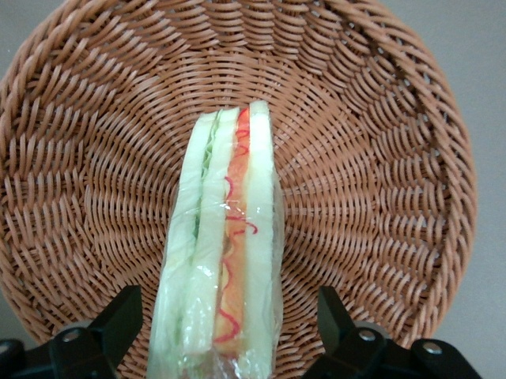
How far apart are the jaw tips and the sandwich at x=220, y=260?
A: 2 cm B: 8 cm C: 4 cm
C
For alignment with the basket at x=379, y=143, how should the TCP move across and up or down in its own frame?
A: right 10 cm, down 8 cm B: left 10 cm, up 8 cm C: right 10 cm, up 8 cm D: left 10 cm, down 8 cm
C
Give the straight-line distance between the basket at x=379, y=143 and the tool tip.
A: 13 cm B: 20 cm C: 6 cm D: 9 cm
A
